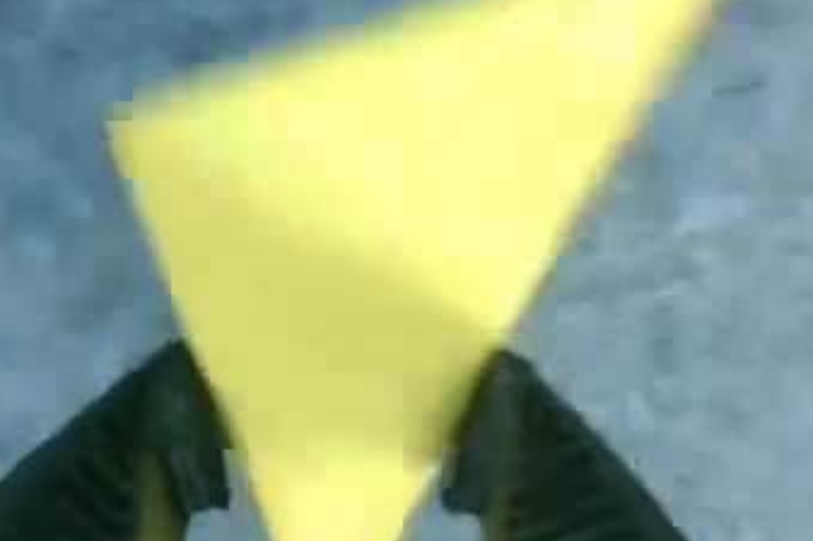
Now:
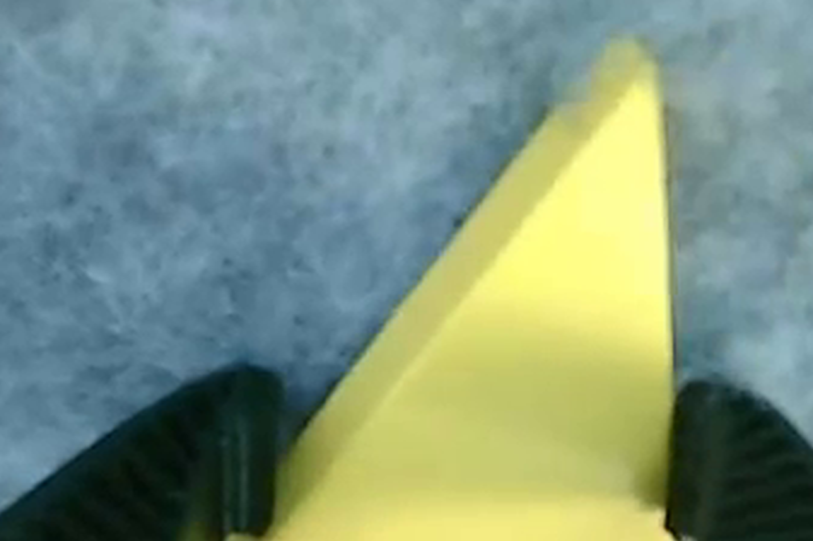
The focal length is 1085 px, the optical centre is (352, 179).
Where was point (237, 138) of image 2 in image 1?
out of view
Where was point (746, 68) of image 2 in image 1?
out of view
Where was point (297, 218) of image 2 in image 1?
out of view
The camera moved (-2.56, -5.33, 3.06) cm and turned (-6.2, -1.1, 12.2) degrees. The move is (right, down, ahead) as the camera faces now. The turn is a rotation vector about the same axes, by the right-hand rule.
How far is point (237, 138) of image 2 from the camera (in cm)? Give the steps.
Match in image 1: out of view, so can't triangulate
Depth by eye ≈ 9.6 cm
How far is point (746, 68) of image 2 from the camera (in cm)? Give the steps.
Match in image 1: out of view, so can't triangulate
Depth by eye ≈ 9.7 cm
